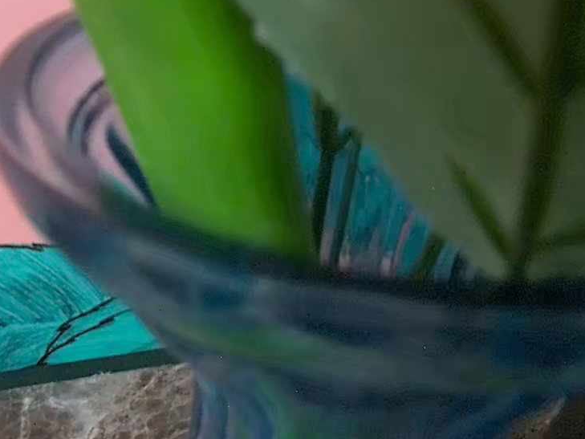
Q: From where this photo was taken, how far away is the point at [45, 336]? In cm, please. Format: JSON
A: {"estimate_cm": 35}
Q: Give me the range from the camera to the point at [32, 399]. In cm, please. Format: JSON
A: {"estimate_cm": 31}
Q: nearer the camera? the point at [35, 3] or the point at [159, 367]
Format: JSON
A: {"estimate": "point at [35, 3]"}
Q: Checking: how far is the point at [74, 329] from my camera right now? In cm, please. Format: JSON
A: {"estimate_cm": 35}
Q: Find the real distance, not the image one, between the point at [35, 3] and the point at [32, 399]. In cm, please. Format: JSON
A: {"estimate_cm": 19}
